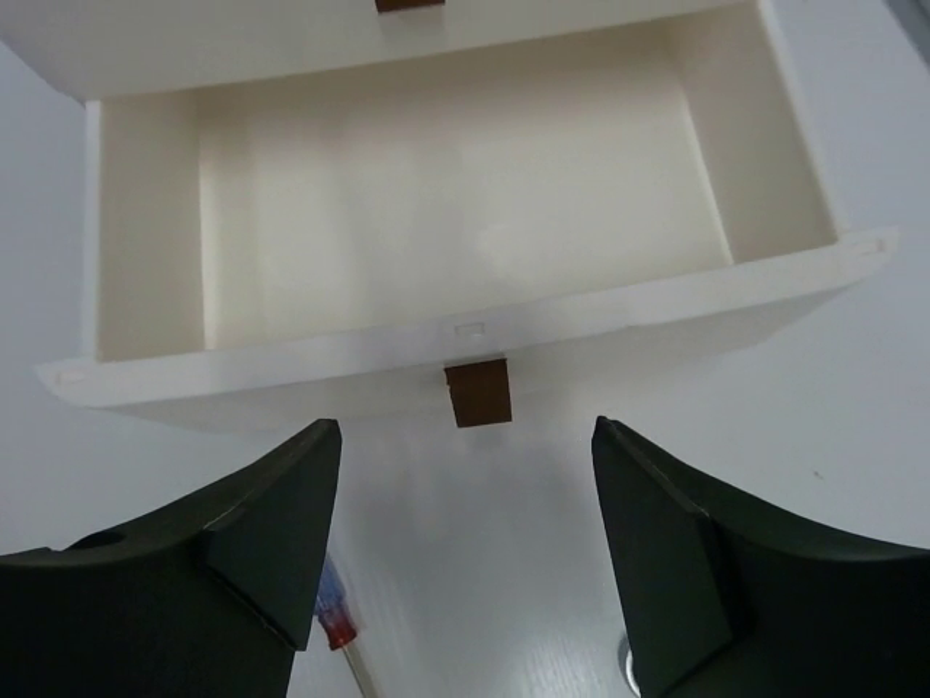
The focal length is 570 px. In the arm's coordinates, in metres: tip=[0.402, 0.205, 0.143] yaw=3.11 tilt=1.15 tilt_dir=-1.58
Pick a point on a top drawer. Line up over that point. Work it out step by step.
Top drawer: pixel (98, 50)
Going straight down, the gripper lands at: (484, 483)
Error right in the image ~ -0.117 m
Error up in the image ~ 0.122 m
Image right, in the arm's axes = (cos(yaw), sin(yaw)) = (cos(3.11), sin(3.11)) = (-1.000, 0.032)
Image up, in the arm's axes = (-sin(yaw), cos(yaw)) = (-0.032, -1.000)
Move = error right * image right + error up * image up = -0.117 * (-1.000, 0.032) + 0.122 * (-0.032, -1.000) = (0.113, -0.126) m
Target = tip + move = (0.402, 0.205) + (0.113, -0.126) = (0.515, 0.079) m
Length of the move = sqrt(0.113**2 + (-0.126)**2) = 0.169 m
Lined up before the move (within 0.02 m)? 0.169 >= 0.02, so no
